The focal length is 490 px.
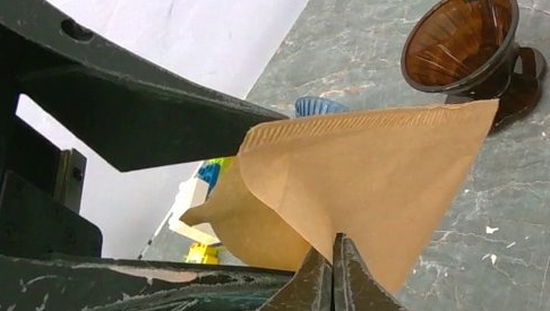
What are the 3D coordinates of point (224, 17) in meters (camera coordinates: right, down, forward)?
(-0.076, -0.220, 0.822)

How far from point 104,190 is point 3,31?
0.716 metres

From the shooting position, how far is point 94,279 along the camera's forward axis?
126mm

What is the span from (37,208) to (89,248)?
0.028 metres

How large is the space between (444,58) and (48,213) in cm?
37.3

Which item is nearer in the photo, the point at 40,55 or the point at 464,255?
the point at 40,55

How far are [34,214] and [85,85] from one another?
44 mm

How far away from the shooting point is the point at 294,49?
2.468 feet

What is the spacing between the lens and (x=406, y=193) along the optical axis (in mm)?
146

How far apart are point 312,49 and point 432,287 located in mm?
425

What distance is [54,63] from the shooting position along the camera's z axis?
0.156 m

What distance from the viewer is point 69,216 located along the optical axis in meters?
0.180

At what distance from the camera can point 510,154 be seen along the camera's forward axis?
39.5 cm

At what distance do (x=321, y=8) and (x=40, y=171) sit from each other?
62.7 centimetres

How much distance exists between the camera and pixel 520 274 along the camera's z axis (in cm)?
34.0

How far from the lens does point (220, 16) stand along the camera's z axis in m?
0.817

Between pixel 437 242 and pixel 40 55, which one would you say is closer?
pixel 40 55

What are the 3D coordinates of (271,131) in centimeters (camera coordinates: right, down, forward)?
(-0.1, -0.7, 14.8)

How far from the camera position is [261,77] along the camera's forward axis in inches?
30.91

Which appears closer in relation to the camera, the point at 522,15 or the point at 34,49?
the point at 34,49

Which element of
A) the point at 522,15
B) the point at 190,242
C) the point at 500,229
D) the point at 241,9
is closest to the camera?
the point at 500,229

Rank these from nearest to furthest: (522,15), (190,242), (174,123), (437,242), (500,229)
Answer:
(174,123) < (500,229) < (437,242) < (522,15) < (190,242)

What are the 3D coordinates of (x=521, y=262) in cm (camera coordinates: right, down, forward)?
(18.6, 8.1, 34.3)
